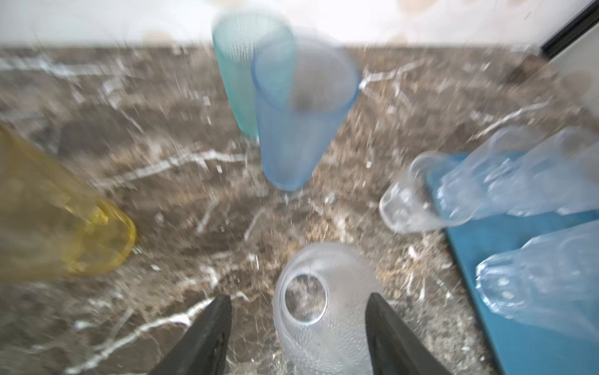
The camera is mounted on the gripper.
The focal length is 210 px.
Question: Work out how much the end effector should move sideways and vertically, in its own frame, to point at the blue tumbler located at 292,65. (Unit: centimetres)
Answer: You'd move 0.4 centimetres left and 9.3 centimetres up.

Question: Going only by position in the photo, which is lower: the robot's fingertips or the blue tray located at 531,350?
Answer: The blue tray located at 531,350 is lower in the photo.

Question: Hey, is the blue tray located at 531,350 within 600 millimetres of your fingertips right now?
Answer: yep

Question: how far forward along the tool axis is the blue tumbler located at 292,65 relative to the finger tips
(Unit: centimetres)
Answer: Estimated 15.3 centimetres.

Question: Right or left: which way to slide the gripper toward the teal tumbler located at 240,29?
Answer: Left.

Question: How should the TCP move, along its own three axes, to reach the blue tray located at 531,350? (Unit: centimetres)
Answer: Measured from the fingertips in the gripper frame, the blue tray located at 531,350 lies 26.4 centimetres right, 17.3 centimetres down and 7.0 centimetres forward.

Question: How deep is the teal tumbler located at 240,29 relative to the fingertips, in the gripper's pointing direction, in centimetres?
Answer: Approx. 20.2 centimetres.

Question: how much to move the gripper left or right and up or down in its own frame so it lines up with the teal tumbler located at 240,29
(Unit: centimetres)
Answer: Move the gripper 5.9 centimetres left and 12.6 centimetres up.

